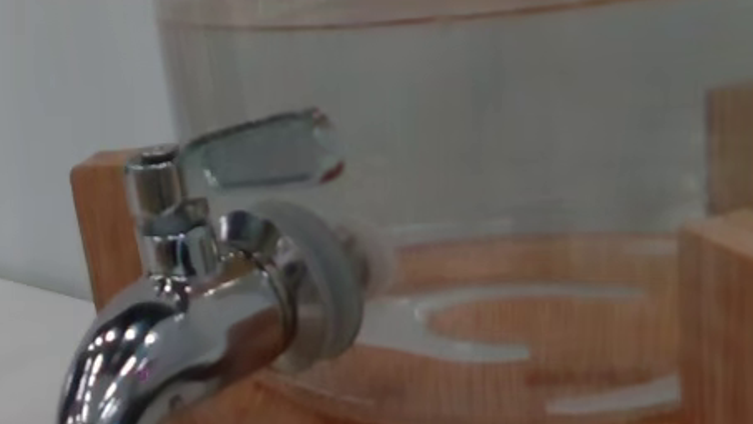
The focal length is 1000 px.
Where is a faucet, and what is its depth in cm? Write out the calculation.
Location: (246, 291)
Edges: (84, 336), (365, 263)
Size in the image = √((365 - 84)² + (336 - 263)²) = 290 px
True size ≈ 5.3 cm
Distance = focal length · true size / size in the image = 1000 · 5.3 / 290 = 18.3 cm
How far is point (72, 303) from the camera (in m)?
0.557
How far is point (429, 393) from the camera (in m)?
0.197
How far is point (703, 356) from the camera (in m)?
0.175
